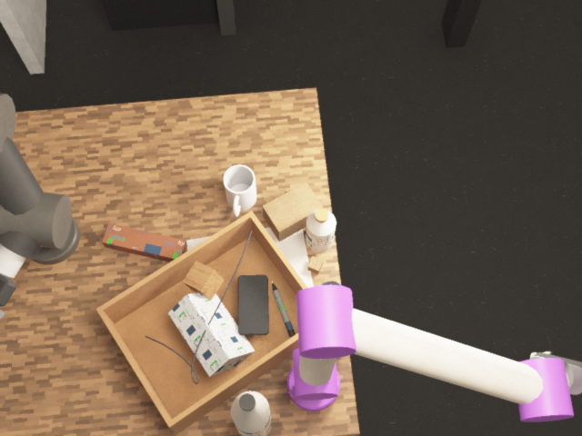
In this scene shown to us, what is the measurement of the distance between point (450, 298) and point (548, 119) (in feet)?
2.759

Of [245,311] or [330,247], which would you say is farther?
[330,247]

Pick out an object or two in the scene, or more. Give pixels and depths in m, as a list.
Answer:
- block [203,280]: 1.667 m
- box [290,211]: 1.783 m

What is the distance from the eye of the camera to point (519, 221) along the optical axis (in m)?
2.808

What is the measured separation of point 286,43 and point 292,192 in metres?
1.449

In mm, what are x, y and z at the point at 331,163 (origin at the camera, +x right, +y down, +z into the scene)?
(153, -208, 2895)

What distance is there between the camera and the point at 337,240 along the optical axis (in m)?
2.778

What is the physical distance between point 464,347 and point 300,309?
28.9 centimetres

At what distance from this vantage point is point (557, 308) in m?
2.684

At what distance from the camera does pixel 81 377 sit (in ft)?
5.595

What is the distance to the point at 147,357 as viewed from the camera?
1718mm

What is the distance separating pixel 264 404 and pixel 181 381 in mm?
289

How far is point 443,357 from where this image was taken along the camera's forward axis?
1.219 metres

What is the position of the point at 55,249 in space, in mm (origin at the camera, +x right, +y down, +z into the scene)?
(-549, 73, 1782)

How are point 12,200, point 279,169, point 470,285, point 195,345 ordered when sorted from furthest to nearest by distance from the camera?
point 470,285 → point 279,169 → point 195,345 → point 12,200

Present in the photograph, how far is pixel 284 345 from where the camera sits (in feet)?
5.285

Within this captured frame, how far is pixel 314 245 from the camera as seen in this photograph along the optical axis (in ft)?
5.845

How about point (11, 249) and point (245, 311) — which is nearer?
point (11, 249)
